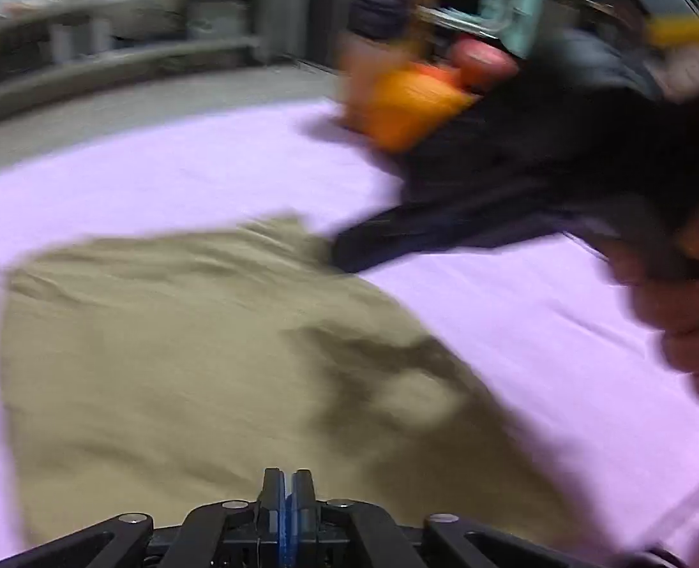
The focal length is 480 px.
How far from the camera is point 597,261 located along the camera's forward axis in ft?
1.34

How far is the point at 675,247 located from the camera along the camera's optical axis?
13.7 cm

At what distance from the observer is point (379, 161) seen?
49.7 cm

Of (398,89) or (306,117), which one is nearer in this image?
(398,89)

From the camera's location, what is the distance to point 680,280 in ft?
0.48

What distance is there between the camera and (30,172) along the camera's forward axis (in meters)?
0.41

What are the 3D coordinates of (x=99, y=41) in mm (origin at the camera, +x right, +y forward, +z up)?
(-1055, 1719, 1150)

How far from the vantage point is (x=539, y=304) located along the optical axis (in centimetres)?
33.8

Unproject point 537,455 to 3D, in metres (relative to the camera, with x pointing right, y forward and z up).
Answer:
(0.103, 0.229, -0.087)

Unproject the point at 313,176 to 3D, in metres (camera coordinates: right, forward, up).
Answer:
(-0.033, 0.442, 0.102)

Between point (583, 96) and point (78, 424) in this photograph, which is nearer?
point (583, 96)

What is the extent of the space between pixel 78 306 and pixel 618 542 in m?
0.32

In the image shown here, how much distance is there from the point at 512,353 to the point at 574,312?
8.9 cm

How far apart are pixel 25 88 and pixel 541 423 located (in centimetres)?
245.6

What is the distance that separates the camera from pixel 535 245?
41.2cm

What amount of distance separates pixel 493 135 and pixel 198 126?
1.512ft

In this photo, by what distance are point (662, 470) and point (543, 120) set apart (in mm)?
231

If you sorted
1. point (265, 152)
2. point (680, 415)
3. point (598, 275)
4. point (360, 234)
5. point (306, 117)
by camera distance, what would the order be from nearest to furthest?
point (360, 234) → point (680, 415) → point (598, 275) → point (265, 152) → point (306, 117)

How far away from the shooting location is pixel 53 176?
0.41 metres

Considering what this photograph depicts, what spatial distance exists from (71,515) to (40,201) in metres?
0.33

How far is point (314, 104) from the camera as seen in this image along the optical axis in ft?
2.03

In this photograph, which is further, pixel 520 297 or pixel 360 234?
pixel 520 297

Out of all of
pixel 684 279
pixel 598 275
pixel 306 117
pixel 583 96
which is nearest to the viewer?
pixel 583 96
